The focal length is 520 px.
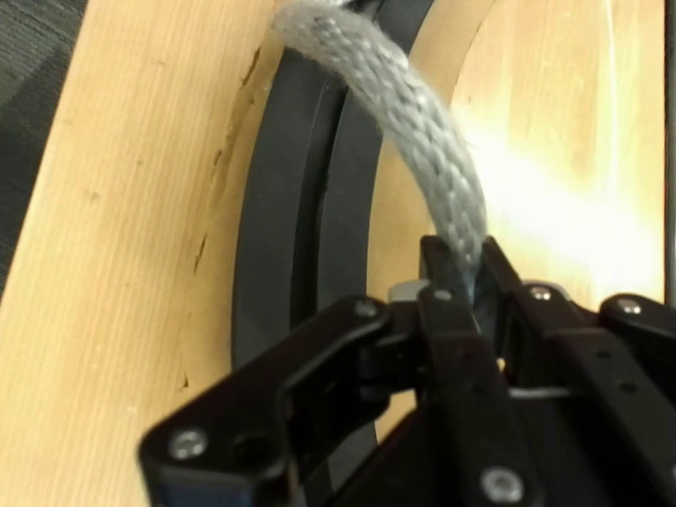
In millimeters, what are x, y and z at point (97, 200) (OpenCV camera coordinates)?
(-137, -30, 308)

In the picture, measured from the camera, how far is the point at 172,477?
76 millimetres

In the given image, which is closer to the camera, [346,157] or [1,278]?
[346,157]

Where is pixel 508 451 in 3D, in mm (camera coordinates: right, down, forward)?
(23, 27, 69)

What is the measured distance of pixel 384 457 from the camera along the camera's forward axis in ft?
0.264

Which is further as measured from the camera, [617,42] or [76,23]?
[76,23]

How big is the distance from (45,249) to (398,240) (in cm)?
19.5

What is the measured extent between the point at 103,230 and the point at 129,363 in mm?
77

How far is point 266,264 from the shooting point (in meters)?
0.251

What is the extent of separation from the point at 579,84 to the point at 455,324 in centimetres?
39.5

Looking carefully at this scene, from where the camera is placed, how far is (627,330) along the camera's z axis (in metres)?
0.111

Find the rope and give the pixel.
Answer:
(410,116)

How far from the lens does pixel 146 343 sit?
0.991 feet

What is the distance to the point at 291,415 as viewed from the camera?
0.092 meters

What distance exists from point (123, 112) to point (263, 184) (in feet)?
0.399

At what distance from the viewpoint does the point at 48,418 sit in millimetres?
285

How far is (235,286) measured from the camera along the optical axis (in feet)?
0.808

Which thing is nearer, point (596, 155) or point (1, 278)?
point (596, 155)
